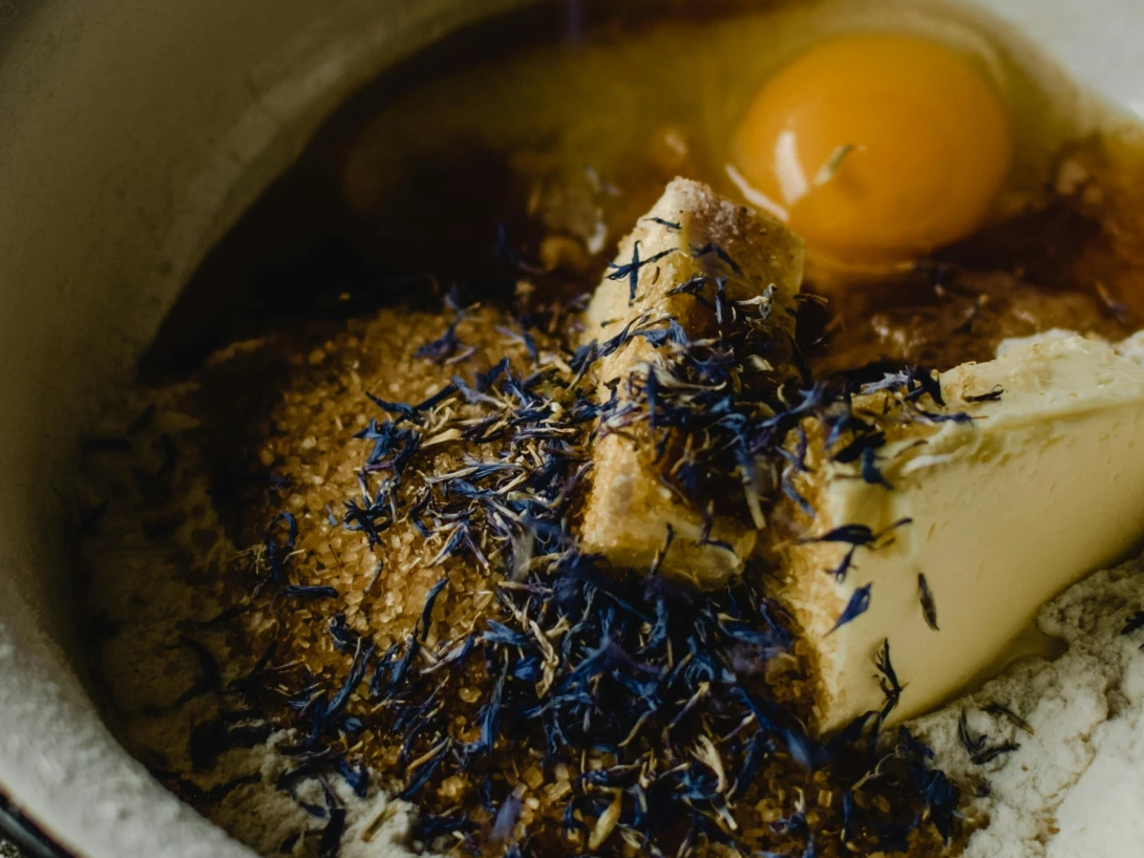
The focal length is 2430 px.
the butter seen at <974, 521> depth value (inches): 11.2
the egg yolk depth value (inches): 13.7
the spot at <919, 806> depth value (inches): 11.5
the spot at <9, 133> depth value (inches): 12.3
the spot at <861, 243> depth value (inches): 13.9
